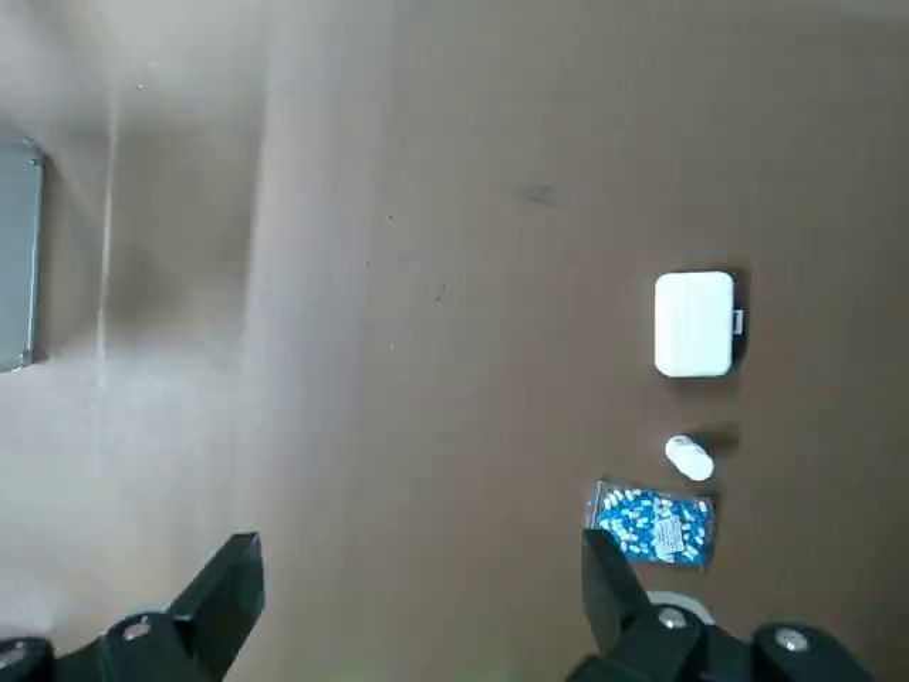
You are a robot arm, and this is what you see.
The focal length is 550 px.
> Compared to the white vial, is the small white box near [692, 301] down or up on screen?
Up.
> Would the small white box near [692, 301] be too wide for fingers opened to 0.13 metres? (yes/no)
No.
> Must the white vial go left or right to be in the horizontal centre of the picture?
Left.
